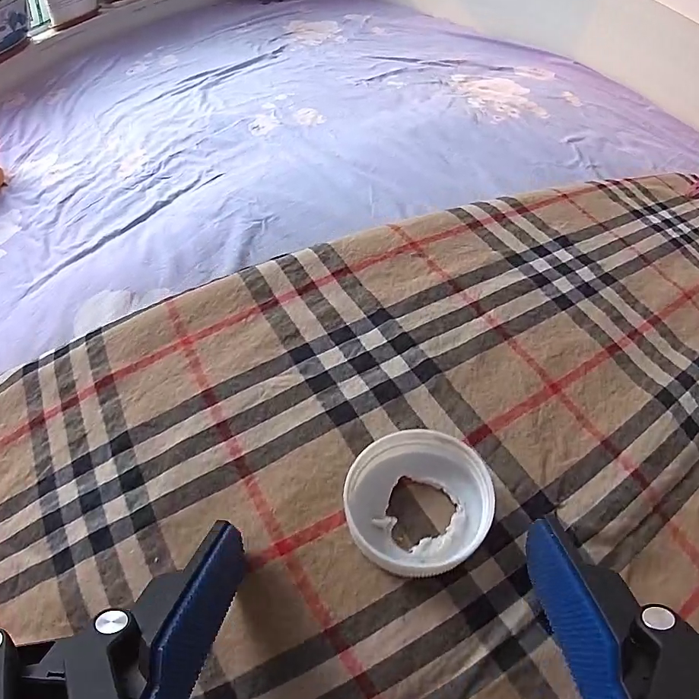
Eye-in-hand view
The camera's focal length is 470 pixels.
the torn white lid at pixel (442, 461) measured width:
1.6 inches
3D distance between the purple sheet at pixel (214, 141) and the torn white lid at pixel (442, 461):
29.8 inches
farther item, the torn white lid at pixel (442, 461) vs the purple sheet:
the purple sheet
